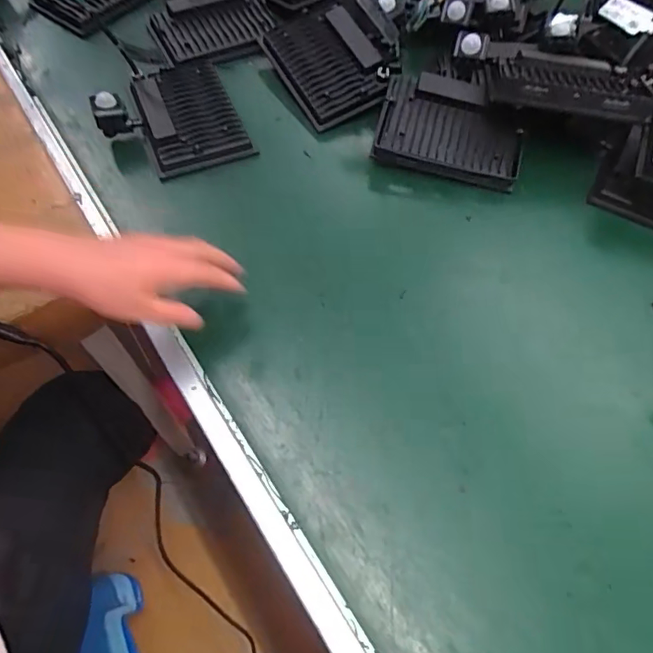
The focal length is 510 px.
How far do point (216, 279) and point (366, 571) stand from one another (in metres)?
0.289

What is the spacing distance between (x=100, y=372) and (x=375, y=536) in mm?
472

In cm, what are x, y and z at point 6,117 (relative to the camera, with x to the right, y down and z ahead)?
(-40.2, -26.3, 64.7)

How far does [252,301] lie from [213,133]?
237 millimetres

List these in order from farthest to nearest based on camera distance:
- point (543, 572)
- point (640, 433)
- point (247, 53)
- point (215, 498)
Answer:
point (215, 498)
point (247, 53)
point (640, 433)
point (543, 572)

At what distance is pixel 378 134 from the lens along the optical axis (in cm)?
64.1

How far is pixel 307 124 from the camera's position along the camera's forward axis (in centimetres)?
70.0

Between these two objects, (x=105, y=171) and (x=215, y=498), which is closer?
(x=105, y=171)

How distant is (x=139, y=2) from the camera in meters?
0.787

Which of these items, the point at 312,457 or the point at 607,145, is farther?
the point at 607,145

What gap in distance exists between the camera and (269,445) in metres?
0.485

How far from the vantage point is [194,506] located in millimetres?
1173

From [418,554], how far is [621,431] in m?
0.236

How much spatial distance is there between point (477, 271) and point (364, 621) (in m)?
0.384

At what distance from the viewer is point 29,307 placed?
51.1cm

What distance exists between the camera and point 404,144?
63.6 cm

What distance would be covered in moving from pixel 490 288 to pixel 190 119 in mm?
430

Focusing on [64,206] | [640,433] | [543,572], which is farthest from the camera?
[64,206]

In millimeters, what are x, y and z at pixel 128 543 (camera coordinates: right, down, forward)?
(-429, 472, 1117)

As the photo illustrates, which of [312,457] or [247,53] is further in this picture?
[247,53]

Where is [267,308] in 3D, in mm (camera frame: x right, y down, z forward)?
(-65, -20, 565)

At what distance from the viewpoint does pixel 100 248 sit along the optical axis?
0.418m

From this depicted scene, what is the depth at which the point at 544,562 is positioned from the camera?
44.3cm
